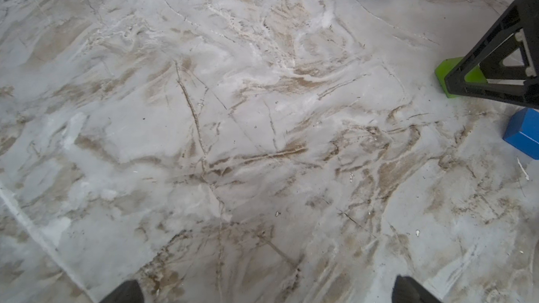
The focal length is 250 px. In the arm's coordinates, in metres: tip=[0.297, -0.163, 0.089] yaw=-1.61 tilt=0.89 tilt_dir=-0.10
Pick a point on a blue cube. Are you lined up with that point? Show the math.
Blue cube: at (533, 132)
Spot straight below the gripper: (259, 287)
Gap right in the image ≈ 0.221 m
Gap up in the image ≈ 0.103 m
Image right, in the arm's axes = (cos(yaw), sin(yaw)) = (cos(-1.61), sin(-1.61)) = (-0.039, -0.999)
Image up, in the arm's axes = (-sin(yaw), cos(yaw)) = (0.999, -0.039)
Move = gap right × image right + gap up × image up = 0.221 × (-0.039, -0.999) + 0.103 × (0.999, -0.039) = (0.094, -0.225) m
New position = tip + move = (0.297, -0.163) + (0.094, -0.225) = (0.391, -0.388) m
Length of the move = √(0.094² + (-0.225)²) = 0.244 m
Lined up (within 0.02 m)? 0.244 ≥ 0.02, so no
